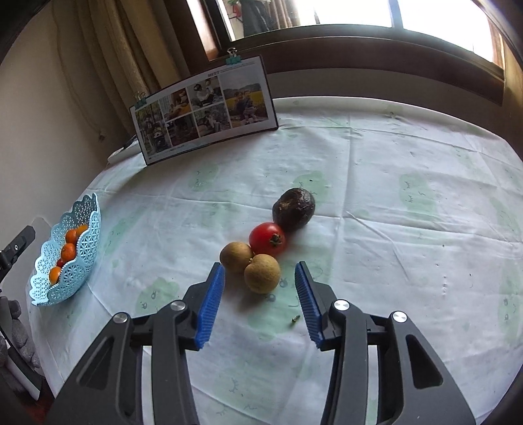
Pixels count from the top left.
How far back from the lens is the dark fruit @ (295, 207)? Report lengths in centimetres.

roughly 16.0cm

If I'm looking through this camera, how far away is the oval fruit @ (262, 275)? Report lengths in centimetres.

roughly 13.3cm

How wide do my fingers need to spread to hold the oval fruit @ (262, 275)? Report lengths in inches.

roughly 1.0in

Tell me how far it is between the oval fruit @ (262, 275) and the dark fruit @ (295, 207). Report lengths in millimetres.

roughly 61mm

